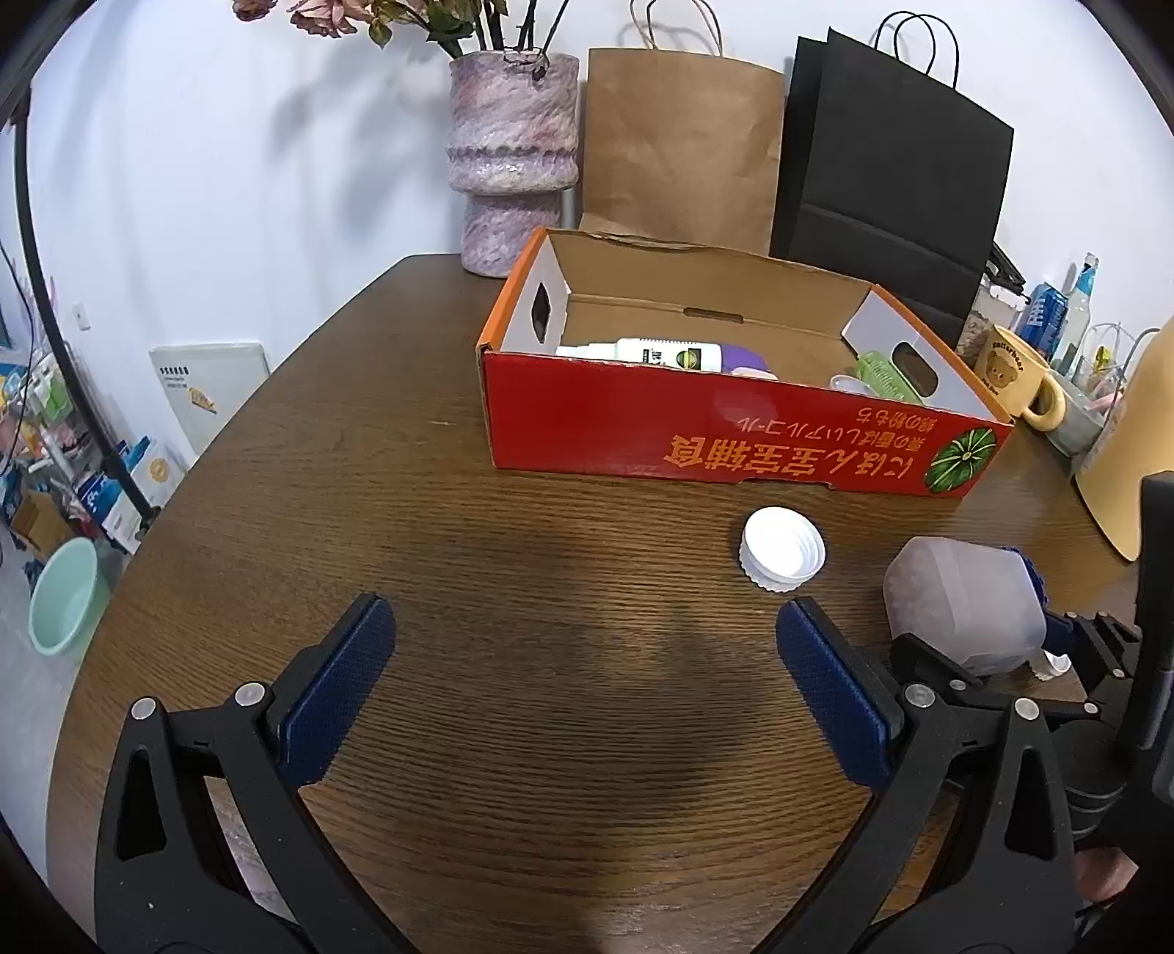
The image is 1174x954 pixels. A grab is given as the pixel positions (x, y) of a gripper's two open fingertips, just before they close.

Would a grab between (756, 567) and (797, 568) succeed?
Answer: No

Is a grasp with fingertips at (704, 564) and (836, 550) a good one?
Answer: Yes

